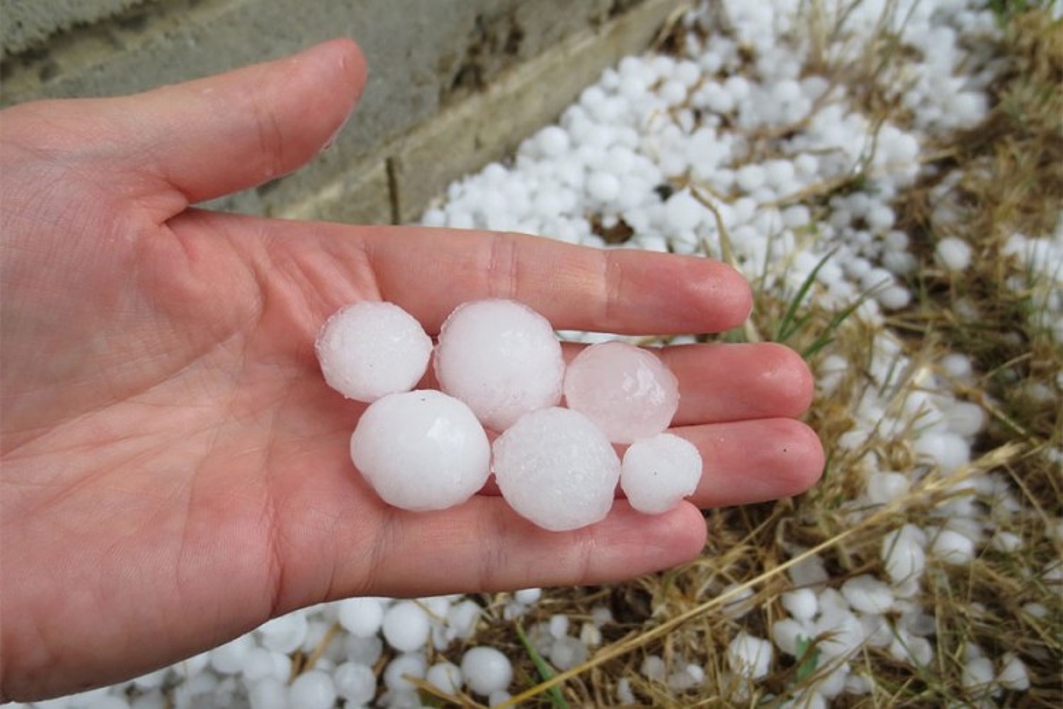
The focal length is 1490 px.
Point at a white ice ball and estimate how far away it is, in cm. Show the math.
Location: (421, 450)
Opposite edges: (353, 434), (489, 467)
Size in pixels = √((489 - 353)² + (467 - 434)²) = 140 px
True size ≈ 2.6 cm
Depth = focal length × true size / size in pixels = 1490 × 2.6 / 140 = 27.7 cm
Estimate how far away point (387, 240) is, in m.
0.308
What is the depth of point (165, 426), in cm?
28.3
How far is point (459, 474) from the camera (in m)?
0.277
